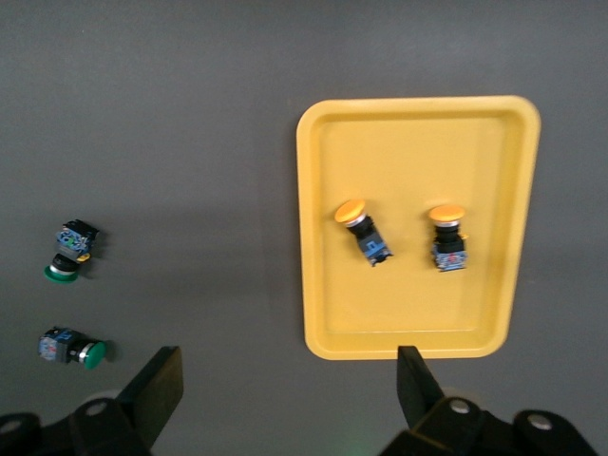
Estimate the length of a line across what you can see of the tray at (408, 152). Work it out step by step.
Real span: about 27.0 cm
Opposite edges: (300, 230), (526, 226)
Span in the image = sqrt((526 - 300)^2 + (230 - 226)^2) = 226 px
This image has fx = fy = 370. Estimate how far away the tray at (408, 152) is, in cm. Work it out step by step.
Distance from the camera = focal length * real span / span in the image = 370 * 27.0 / 226 = 44.2 cm
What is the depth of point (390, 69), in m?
0.41
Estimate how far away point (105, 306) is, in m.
0.52
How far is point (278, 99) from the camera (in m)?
0.42
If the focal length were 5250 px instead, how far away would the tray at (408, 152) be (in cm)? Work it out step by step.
Distance from the camera = focal length * real span / span in the image = 5250 * 27.0 / 226 = 627.2 cm
